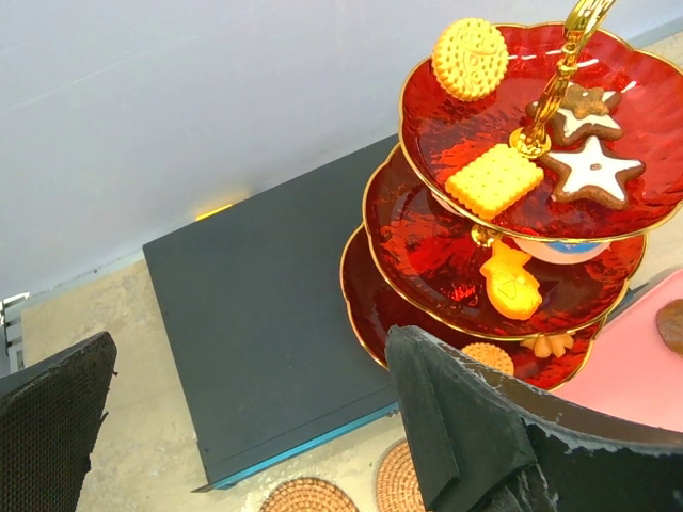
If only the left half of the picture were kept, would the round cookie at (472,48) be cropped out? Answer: Yes
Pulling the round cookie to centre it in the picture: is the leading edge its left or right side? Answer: Left
